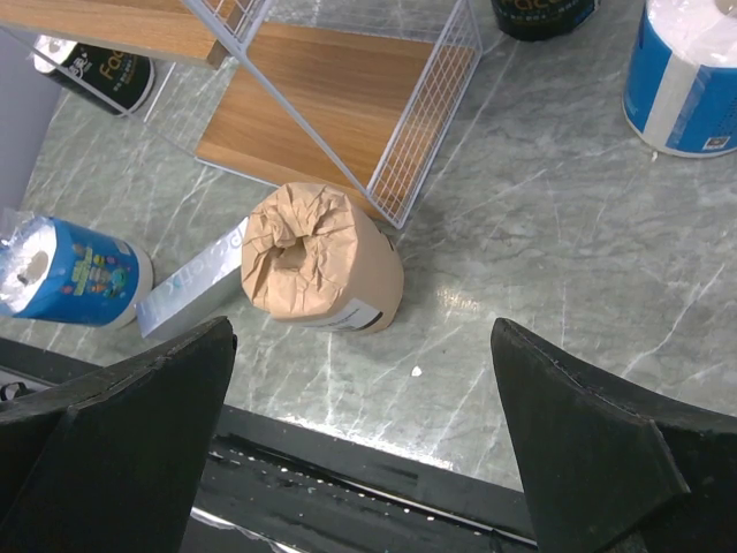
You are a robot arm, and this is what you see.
Distance between the spot at pixel [350, 68] and the spot at pixel [319, 408] please
In cm, please. ~35.7 centimetres
Distance between the spot at pixel [456, 533] and the spot at pixel [485, 370] please
In cm, please. ~13.0 centimetres
Distance between the spot at pixel [557, 46] and the spot at pixel [594, 417] please
In cm, please. ~43.6 centimetres
